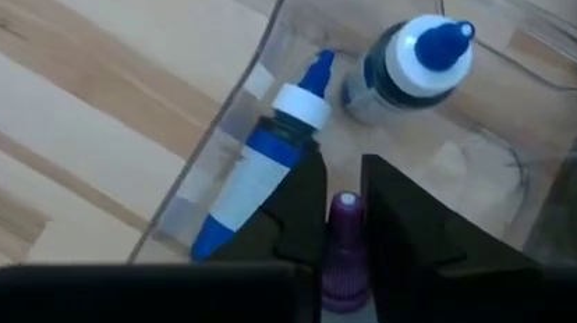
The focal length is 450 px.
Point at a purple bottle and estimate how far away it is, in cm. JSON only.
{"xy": [344, 274], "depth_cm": 8.7}
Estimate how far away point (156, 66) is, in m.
0.250
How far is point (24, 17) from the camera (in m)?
0.248
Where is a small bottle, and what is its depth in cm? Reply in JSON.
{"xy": [413, 67], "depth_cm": 15.8}
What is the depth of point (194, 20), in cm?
25.4
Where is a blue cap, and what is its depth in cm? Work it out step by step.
Pixel: (443, 42)
Edge pixels: (422, 64), (466, 21)
Apparent size = √((466 − 422)² + (64 − 21)²) = 62 px
Real size ≈ 2.0 cm
Distance from the camera = focal length × real size ÷ apparent size = 450 × 2.0 ÷ 62 = 14.5 cm
